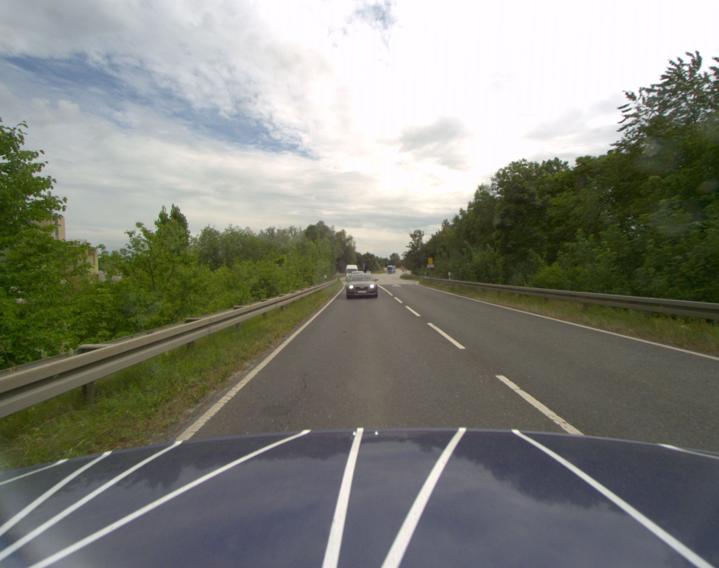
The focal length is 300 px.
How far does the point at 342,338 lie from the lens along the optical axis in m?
7.73

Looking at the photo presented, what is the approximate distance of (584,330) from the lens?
778 cm

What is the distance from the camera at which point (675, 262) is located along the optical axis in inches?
329

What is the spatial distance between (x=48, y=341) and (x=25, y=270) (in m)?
1.47

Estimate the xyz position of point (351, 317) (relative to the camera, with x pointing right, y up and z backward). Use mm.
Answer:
(-287, -1224, -11170)

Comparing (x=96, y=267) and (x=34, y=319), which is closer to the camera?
(x=34, y=319)

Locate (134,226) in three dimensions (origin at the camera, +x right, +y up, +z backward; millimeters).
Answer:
(-5555, 1412, -7461)

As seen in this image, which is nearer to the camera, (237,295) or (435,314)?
(435,314)

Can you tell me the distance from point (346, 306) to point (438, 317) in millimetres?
5267

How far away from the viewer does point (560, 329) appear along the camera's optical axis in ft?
26.2

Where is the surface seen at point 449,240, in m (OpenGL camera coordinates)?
(13.94, 6.71, -46.31)

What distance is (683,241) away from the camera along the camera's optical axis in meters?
9.75

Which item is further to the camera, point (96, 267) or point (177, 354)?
point (96, 267)

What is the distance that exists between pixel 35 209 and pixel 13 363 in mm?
2867

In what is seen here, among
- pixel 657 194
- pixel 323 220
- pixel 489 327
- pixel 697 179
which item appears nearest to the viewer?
pixel 489 327

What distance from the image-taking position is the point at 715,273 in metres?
7.65

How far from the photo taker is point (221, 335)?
5.66 meters

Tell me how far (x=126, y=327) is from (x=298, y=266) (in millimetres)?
18159

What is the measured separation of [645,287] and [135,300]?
1378 cm

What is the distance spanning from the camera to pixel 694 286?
7.94m

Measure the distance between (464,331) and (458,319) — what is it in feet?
6.67

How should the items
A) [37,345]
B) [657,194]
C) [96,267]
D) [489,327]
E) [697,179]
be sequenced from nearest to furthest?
[37,345], [96,267], [489,327], [697,179], [657,194]

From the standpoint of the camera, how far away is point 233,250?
23.0 meters
